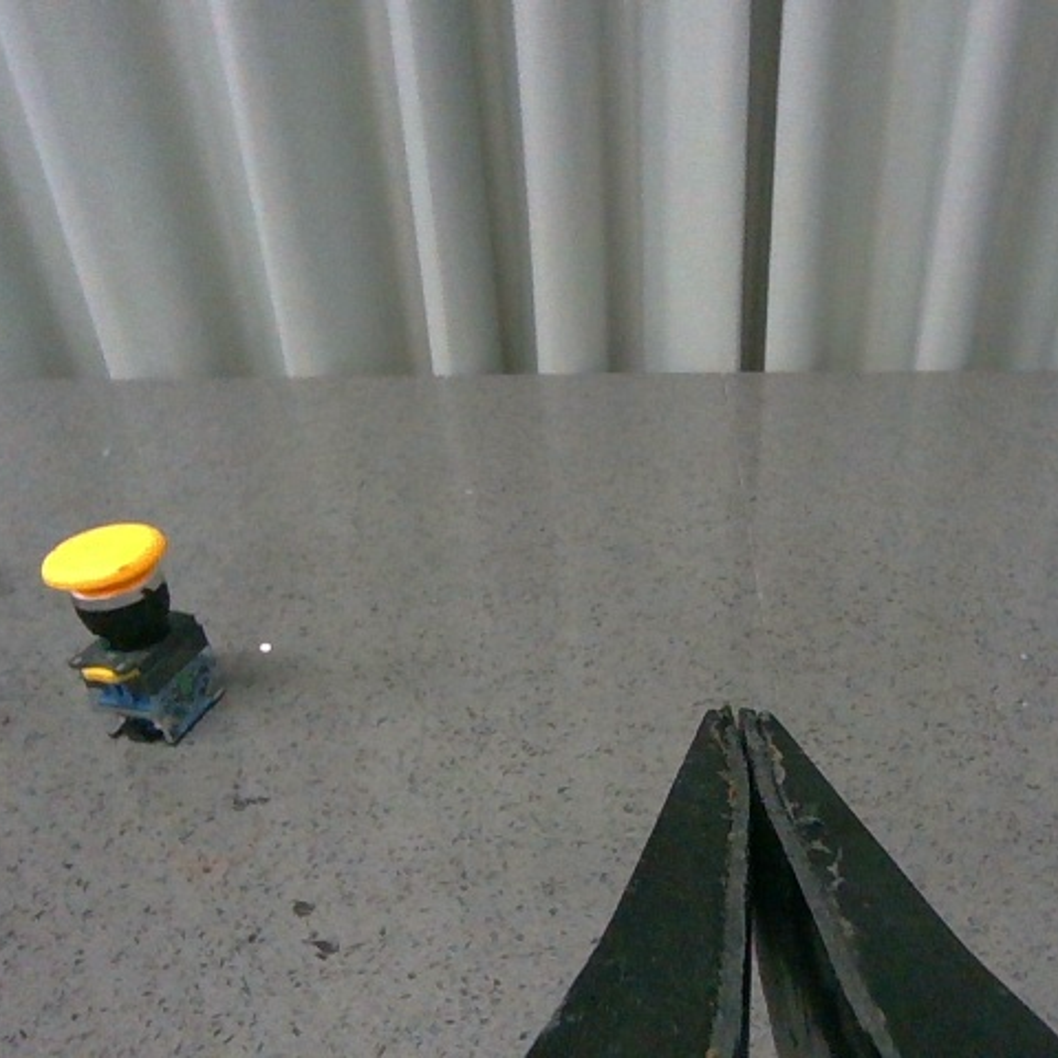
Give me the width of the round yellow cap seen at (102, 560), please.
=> 3.9 centimeters
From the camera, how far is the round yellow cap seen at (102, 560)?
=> 30.4 centimeters
